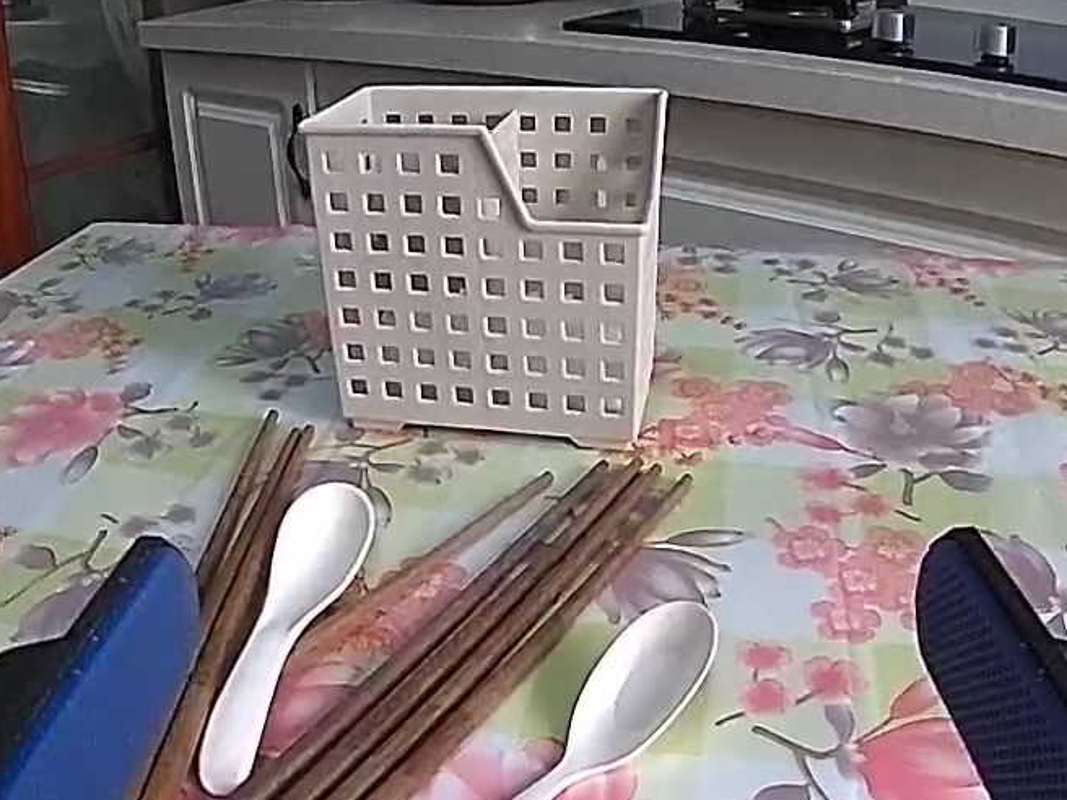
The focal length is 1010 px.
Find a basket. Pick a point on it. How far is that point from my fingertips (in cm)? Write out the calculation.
Where the fingertips would meet: pixel (566, 563), depth ≈ 12.9 cm
Basket: pixel (483, 220), depth ≈ 41.6 cm
Forward = object depth - fingertip depth = 41.6 - 12.9 = 28.7 cm
Right of the fingertips ≈ -3.2 cm
Down from the fingertips ≈ -6.4 cm
Distance = √(forward² + right² + down²) = √(28.7² + (-3.2)² + (-6.4)²) = 29.6 cm
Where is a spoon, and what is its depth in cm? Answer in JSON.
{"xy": [646, 675], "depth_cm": 30.5}
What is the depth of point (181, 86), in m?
1.443
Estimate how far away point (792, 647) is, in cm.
32.6
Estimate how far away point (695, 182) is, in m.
0.959
